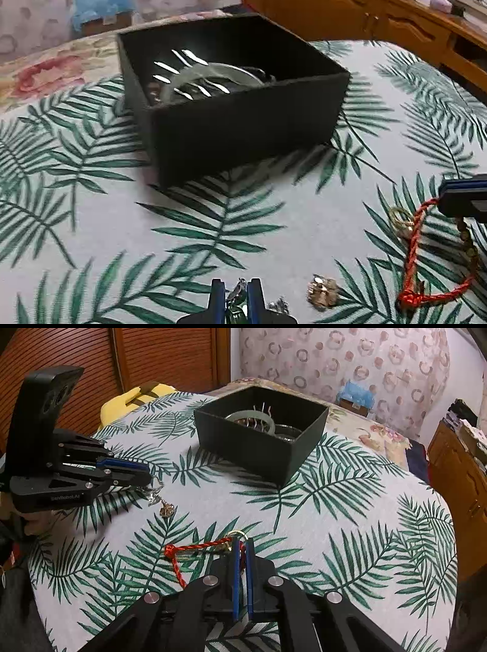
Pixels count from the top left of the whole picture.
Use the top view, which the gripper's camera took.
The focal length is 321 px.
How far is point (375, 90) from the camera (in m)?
0.28
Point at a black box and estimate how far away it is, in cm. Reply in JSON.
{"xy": [237, 116], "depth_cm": 16.7}
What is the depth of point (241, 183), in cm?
19.2
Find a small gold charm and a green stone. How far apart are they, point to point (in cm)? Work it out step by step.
Small gold charm: pixel (323, 291), depth ~ 14.5 cm
Green stone: pixel (237, 319), depth ~ 12.3 cm
Difference in the image plane ~ 4.1 cm
Depth difference = 14.5 - 12.3 = 2.2 cm
Distance = sqrt(difference in the image plane**2 + depth difference**2) = sqrt(4.1**2 + 2.2**2) = 4.7 cm
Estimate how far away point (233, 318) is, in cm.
12.4
